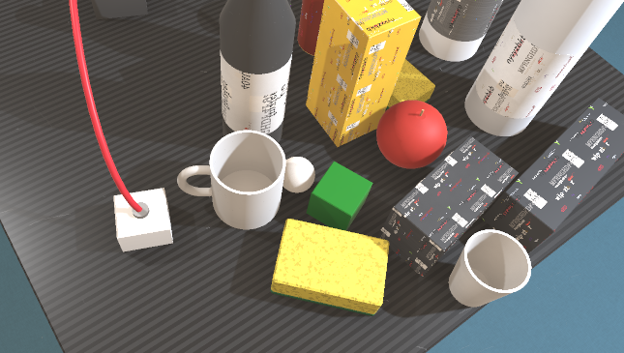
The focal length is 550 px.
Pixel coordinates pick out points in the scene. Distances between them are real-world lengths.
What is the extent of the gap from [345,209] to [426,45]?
1.083 feet

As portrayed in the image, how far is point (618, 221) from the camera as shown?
1560 mm

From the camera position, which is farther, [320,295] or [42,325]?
[42,325]

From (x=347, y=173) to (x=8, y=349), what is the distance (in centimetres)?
99.7

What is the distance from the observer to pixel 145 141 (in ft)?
2.192

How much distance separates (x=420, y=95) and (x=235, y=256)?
0.316 metres

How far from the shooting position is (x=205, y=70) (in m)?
0.737

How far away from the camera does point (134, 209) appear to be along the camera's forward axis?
1.853 feet

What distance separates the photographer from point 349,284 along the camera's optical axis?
1.853 ft

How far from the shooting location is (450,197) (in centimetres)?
58.9

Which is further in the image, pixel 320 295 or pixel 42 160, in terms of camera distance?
pixel 42 160

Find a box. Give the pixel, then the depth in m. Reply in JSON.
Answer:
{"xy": [445, 204], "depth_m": 0.584}

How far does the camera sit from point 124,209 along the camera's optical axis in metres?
0.575

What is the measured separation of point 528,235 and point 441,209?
12.0cm

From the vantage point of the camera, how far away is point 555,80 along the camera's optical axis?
0.647m

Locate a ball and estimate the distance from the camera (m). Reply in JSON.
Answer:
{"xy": [298, 174], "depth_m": 0.624}

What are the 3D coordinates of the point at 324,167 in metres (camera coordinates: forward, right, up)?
(0.680, 0.015, 0.011)

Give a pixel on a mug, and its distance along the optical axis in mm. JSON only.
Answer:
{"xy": [242, 172], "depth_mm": 658}

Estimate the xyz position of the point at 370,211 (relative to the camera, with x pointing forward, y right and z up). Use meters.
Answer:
(0.656, 0.069, -0.041)
